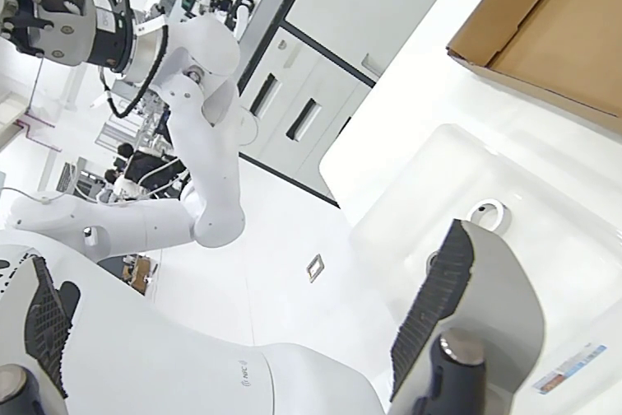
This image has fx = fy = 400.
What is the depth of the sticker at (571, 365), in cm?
36.3
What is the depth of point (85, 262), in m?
0.47
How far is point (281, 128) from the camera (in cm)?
104.1
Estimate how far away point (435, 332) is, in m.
0.08
